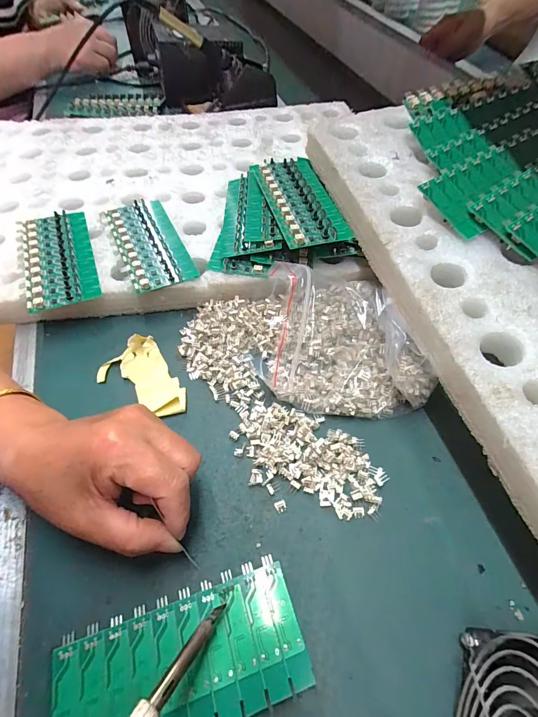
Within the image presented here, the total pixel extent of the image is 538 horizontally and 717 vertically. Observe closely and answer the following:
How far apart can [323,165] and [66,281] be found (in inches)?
11.01

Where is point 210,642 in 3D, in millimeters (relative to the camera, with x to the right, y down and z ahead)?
(-35, 168, 208)

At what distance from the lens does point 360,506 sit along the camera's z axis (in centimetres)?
25.6

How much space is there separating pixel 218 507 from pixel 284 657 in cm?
9.5

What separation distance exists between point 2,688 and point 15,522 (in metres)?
0.091

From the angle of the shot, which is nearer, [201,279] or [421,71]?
[201,279]

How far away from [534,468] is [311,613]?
0.527 feet

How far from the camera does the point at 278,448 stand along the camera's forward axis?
276 mm

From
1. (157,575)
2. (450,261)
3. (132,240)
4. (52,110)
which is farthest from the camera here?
(52,110)

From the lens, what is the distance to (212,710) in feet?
0.621

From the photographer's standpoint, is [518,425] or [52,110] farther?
[52,110]

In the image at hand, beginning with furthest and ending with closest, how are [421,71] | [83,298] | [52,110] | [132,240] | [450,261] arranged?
[421,71] > [52,110] > [132,240] > [83,298] > [450,261]

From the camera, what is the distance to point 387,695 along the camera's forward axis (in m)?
0.199

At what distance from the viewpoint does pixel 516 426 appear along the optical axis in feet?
0.687

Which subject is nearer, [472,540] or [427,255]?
[472,540]

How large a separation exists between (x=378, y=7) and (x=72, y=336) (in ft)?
4.131

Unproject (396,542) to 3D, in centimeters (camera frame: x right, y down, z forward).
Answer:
(8.9, 12.8, 24.5)

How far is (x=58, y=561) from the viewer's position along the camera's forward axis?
0.238 metres

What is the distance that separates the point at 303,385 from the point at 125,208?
284mm

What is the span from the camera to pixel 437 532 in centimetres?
24.9

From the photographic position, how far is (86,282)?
0.333 m

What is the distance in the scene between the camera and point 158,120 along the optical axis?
1.723ft

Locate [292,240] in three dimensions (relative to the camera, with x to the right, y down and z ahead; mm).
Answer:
(21, -105, 314)
